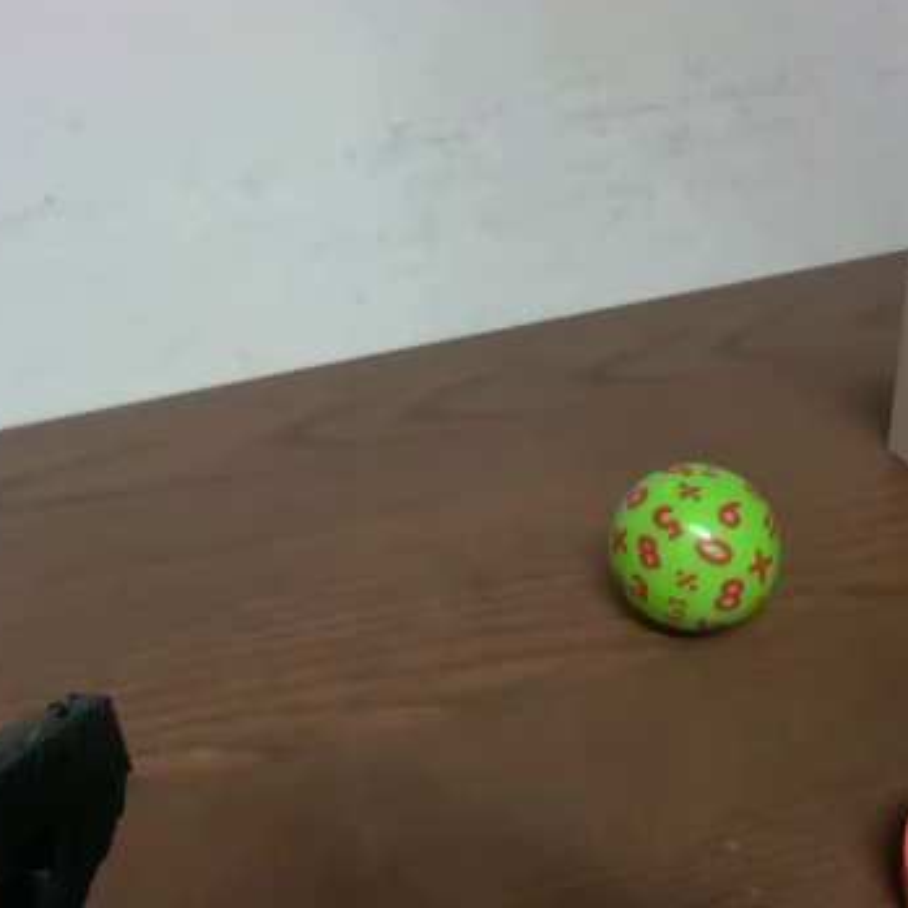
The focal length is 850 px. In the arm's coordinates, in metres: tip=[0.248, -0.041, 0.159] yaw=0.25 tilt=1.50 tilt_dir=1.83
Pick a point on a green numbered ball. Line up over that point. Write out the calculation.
Green numbered ball: at (695, 550)
Where the gripper would land: below the picture
Offset right in the picture: about 0.057 m
Offset up in the picture: about 0.183 m
Picture right, in the arm's axes = (cos(yaw), sin(yaw)) = (cos(0.25), sin(0.25)) = (0.969, 0.247)
Picture up, in the arm's axes = (-sin(yaw), cos(yaw)) = (-0.247, 0.969)
Move = offset right * picture right + offset up * picture up = 0.057 * (0.969, 0.247) + 0.183 * (-0.247, 0.969) = (0.010, 0.191) m
Goal = tip + move = (0.248, -0.041) + (0.010, 0.191) = (0.258, 0.150) m
Distance to move = sqrt(0.010^2 + 0.191^2) = 0.191 m
Lined up before the move (within 0.02 m)? 0.191 >= 0.02, so no
